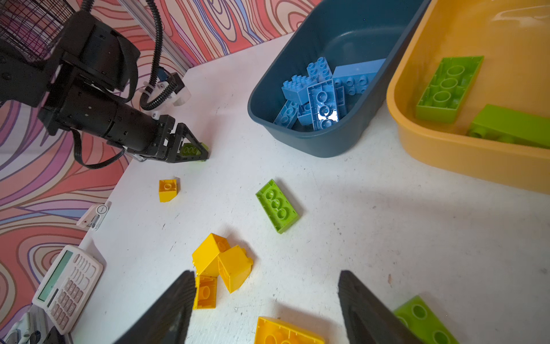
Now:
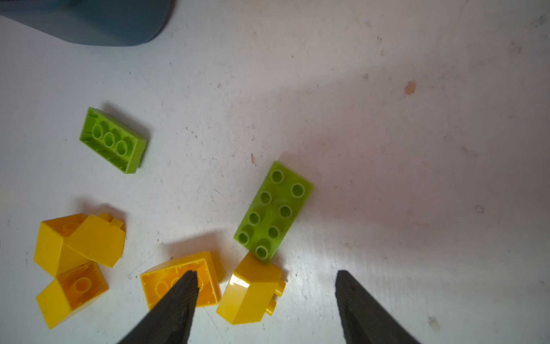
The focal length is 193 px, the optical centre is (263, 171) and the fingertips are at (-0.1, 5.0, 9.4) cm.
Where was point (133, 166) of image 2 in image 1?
[283, 229]
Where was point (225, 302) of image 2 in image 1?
out of view
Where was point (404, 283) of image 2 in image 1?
out of view
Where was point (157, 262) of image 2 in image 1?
[265, 313]
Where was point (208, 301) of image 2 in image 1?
out of view
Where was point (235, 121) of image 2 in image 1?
[381, 240]
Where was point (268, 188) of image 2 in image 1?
[405, 317]
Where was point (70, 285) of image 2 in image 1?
[202, 287]
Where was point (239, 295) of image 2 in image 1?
out of view
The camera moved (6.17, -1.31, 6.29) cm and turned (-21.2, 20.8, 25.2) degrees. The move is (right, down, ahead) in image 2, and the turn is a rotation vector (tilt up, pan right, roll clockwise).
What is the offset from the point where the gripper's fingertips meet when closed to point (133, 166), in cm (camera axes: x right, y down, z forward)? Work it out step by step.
Same point in image 1: (283, 229)
Lens distortion: small
With the camera's turn undone = (283, 229) rotated by (21.2, -20.8, -25.2) degrees = (221, 159)
Shift in x = 221 - 133 = 88 px
Pixels from centre = 221 - 263 = -42 px
Depth = (focal length * move right - pixels from centre * move ahead) / shift = (193 * 6.17 - (-42) * 6.29) / 88 = (1190.81 - (-264.18)) / 88 = 1454.99 / 88 = 16.5 cm
Right of the camera = (x - centre x) * depth / focal length = (133 - 263) * 16.5 / 193 = -11.1 cm
Down from the camera = (y - centre y) * depth / focal length = (166 - 171) * 16.5 / 193 = -0.4 cm
Offset = (right, down, depth) - fingertips = (-11.1, -0.4, 16.5) - (-0.1, 5.0, 9.4) = (-11.0, -5.4, 7.1) cm
Between the fingers? no
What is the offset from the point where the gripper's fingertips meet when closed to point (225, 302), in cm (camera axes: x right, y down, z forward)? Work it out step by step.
Same point in image 1: out of view, so can't triangulate
Depth by eye ≈ 12.3 cm
Right of the camera ≈ -2.5 cm
Down from the camera ≈ 7.9 cm
Offset = (right, down, depth) - fingertips = (-2.5, 7.9, 12.3) - (-0.1, 5.0, 9.4) = (-2.4, 2.9, 2.9) cm
Between the fingers? no
